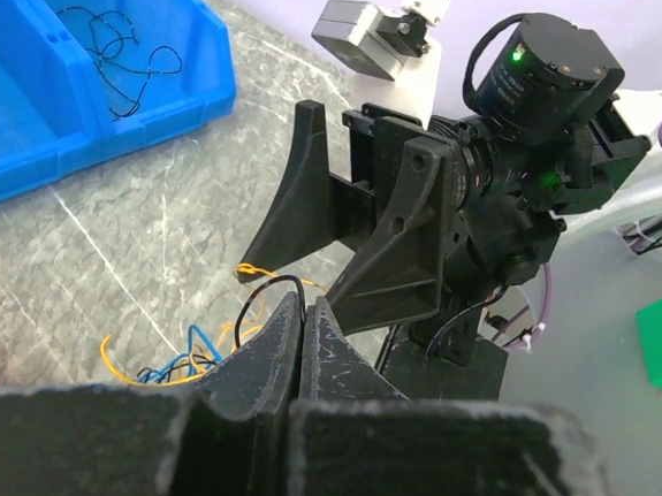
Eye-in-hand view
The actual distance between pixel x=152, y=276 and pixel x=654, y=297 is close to 66 centimeters.
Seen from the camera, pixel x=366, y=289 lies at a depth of 26 centimeters.
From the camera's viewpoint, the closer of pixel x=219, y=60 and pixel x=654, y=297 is pixel x=219, y=60.
